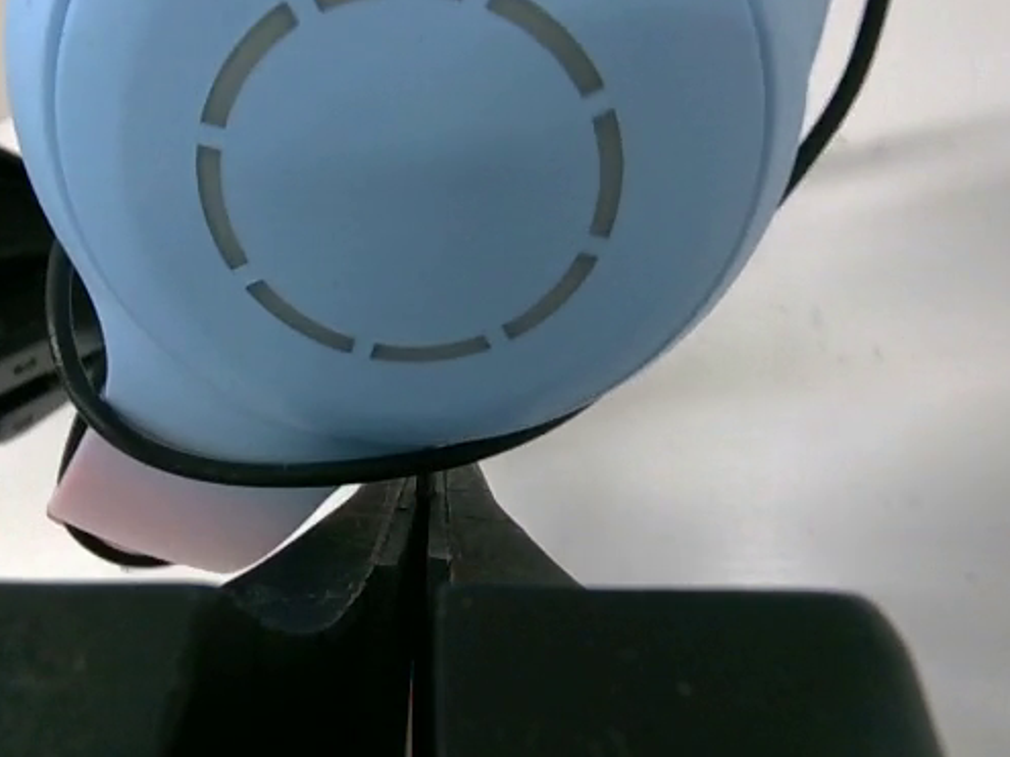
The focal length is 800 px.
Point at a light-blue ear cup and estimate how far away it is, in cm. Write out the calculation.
Pixel: (398, 147)
Edge pixels: (27, 163), (790, 163)
Apparent size = 790 - 27 = 763 px
Physical size ≈ 7.5 cm
Distance = focal length * physical size / apparent size = 800 * 7.5 / 763 = 7.9 cm
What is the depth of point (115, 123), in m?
0.073
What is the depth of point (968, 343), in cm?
23.2
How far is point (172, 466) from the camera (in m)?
0.104
